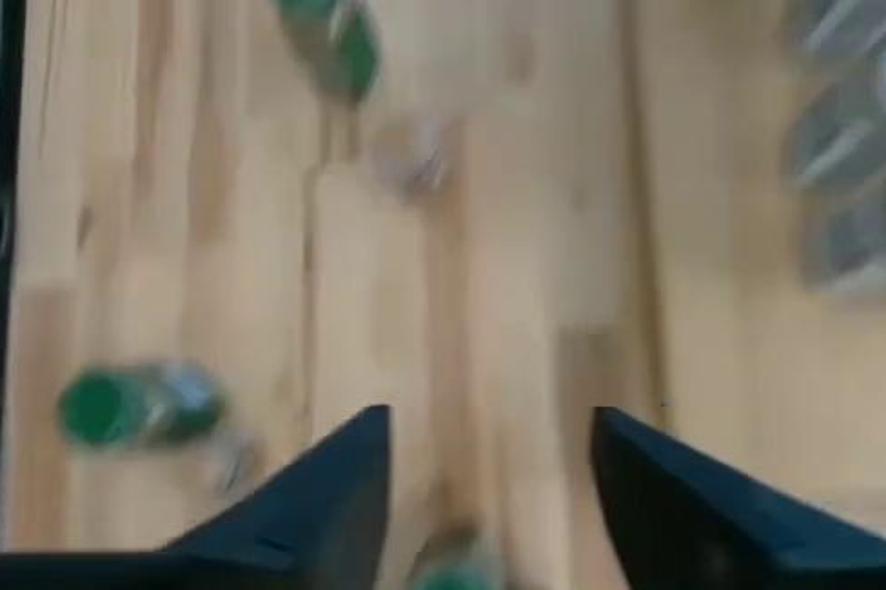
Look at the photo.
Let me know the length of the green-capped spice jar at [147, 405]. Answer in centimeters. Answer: 10.3
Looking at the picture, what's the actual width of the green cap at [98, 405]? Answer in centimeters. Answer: 4.5
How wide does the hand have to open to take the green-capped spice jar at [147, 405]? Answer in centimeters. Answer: 4.7
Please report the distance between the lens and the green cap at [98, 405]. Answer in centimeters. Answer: 31.3
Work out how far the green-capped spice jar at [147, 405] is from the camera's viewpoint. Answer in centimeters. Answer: 32.6
